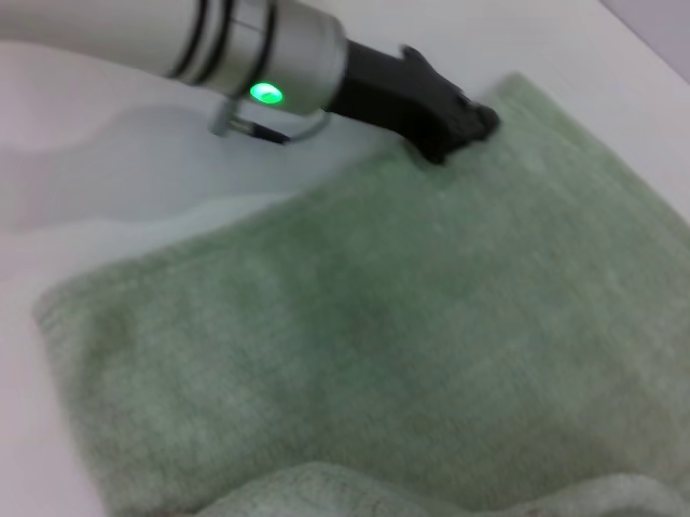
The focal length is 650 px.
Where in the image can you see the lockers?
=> This photo doesn't show any lockers.
Estimate the camera's range to the spot at pixel (113,301).
=> The spot at pixel (113,301) sits 14.4 in from the camera.
Guess how far the towel at pixel (410,323) is from the lens.
=> The range from the camera to the towel at pixel (410,323) is 14.7 in.
